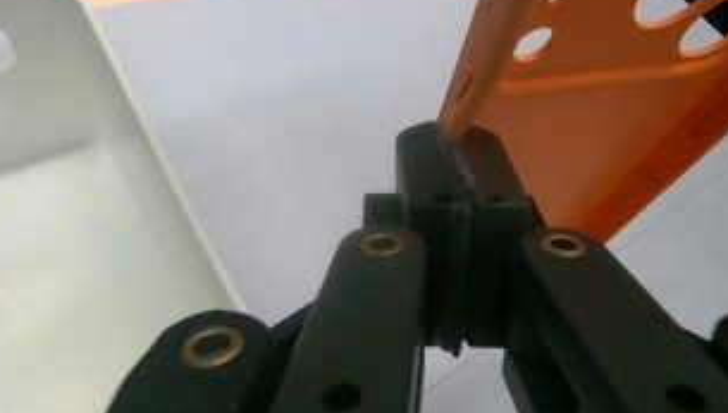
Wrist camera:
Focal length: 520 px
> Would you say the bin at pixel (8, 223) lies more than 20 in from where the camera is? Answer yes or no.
no
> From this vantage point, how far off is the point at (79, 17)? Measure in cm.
Measured from the camera, the point at (79, 17) is 21.9 cm away.
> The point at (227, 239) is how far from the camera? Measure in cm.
The point at (227, 239) appears at a camera distance of 27.3 cm.
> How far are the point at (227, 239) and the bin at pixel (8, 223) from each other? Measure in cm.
From the point at (227, 239) to the bin at pixel (8, 223) it is 9.6 cm.
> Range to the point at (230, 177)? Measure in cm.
Measured from the camera, the point at (230, 177) is 29.2 cm away.
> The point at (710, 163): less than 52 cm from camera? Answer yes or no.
yes
